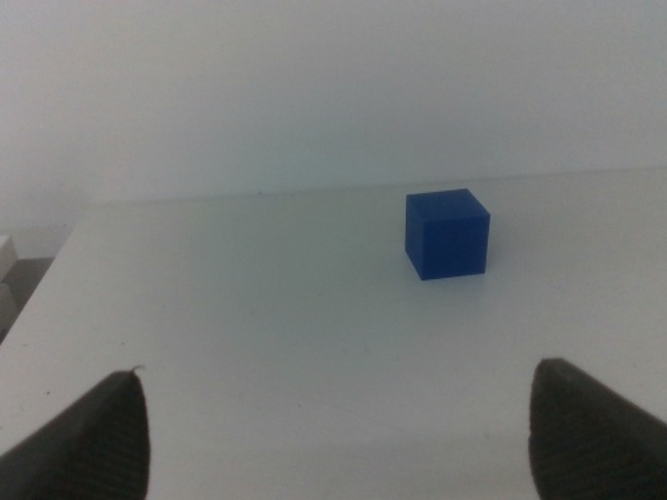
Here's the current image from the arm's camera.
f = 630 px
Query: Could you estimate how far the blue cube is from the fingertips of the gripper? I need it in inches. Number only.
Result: 13.8
